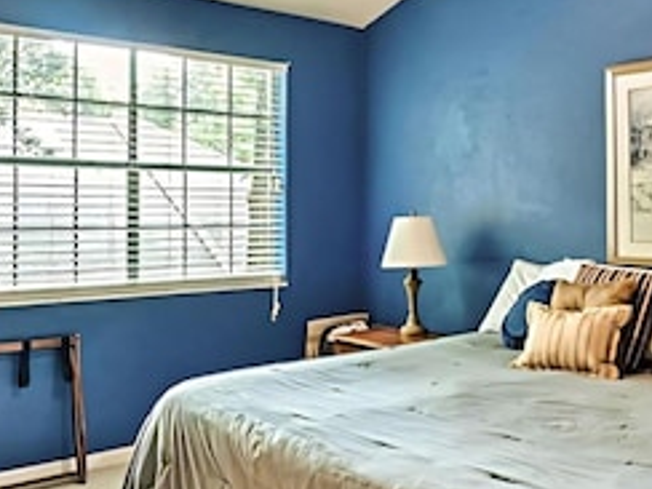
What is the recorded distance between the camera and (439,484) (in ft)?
6.41

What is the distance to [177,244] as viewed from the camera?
4631mm

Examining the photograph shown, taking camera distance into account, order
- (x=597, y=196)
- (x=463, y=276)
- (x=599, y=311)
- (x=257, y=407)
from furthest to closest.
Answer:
(x=463, y=276), (x=597, y=196), (x=599, y=311), (x=257, y=407)

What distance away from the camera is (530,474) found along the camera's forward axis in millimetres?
1980

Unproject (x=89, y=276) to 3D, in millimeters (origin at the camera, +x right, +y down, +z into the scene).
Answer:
(-1213, 156, 4322)

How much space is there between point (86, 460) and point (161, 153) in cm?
163

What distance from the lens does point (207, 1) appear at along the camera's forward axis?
4.59m

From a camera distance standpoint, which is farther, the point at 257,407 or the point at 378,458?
the point at 257,407

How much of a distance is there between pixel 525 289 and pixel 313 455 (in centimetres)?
192

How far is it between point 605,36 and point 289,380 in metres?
2.30

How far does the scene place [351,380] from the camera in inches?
119

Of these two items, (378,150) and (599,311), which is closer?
(599,311)

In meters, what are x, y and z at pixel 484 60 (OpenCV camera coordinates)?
(0.89, -1.03, 4.49)

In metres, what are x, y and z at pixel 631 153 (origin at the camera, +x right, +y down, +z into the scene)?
(1.44, -0.43, 3.79)

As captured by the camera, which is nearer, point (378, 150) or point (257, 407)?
point (257, 407)

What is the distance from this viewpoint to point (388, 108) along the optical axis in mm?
5149

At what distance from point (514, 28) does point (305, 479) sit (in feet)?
9.68

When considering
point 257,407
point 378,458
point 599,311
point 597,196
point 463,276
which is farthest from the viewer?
point 463,276

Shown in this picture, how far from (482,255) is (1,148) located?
101 inches

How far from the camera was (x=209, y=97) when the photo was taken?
470 centimetres

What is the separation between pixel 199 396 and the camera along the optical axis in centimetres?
283

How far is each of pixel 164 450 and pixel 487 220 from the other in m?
2.37

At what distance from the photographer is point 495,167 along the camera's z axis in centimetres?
448
